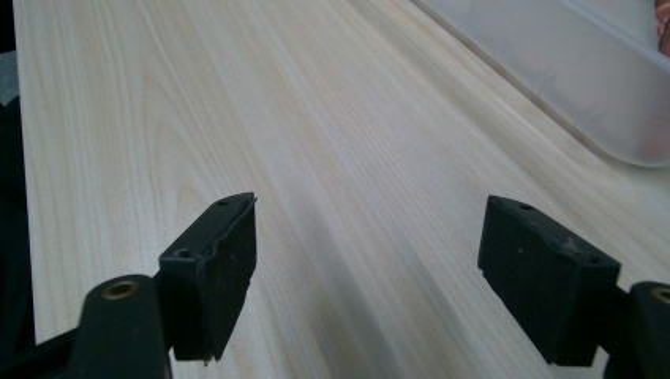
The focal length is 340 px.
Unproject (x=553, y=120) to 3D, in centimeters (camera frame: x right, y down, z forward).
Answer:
(10.2, -3.2, 15.9)

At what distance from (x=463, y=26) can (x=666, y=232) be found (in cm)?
12.8

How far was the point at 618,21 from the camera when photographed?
18.4 cm

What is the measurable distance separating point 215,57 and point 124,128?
0.213 ft

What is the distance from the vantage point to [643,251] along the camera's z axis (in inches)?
5.03

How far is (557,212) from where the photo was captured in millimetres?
138

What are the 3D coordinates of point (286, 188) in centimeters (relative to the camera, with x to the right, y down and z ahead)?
(-2.1, 0.0, 15.4)

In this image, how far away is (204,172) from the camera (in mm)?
162

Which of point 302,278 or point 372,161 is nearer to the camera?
point 302,278

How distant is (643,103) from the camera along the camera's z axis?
116 millimetres

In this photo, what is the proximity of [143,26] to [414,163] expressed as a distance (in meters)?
0.20

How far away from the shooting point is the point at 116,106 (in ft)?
0.62

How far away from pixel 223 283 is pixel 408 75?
14.8 cm

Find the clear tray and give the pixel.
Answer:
(569, 78)

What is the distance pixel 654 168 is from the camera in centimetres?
14.3

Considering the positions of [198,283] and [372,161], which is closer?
[198,283]

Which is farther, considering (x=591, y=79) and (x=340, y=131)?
(x=340, y=131)

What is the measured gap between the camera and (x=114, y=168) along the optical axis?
0.17 metres
